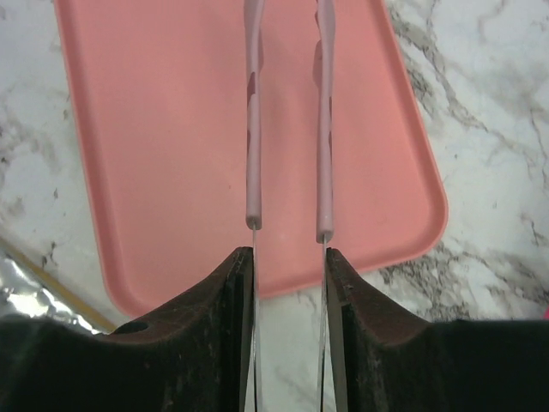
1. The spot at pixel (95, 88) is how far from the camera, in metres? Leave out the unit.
0.260
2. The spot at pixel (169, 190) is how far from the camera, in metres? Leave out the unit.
0.248
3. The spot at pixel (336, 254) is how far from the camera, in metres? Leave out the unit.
0.133
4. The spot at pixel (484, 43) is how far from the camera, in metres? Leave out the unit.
0.270
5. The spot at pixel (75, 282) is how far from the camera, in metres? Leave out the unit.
0.241
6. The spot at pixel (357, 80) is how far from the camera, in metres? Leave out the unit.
0.261
